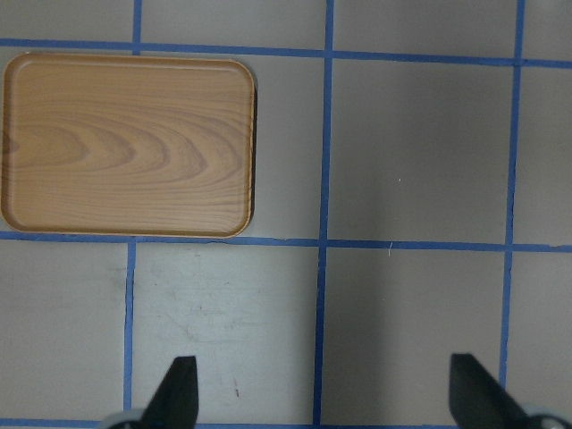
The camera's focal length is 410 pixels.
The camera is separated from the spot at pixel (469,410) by 5.1 inches.
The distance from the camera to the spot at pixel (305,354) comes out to 21.0 inches.
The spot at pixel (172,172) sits 20.7 inches from the camera.
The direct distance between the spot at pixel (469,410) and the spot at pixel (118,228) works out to 19.0 inches.
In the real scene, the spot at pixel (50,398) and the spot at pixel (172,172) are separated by 13.0 inches, point to point.
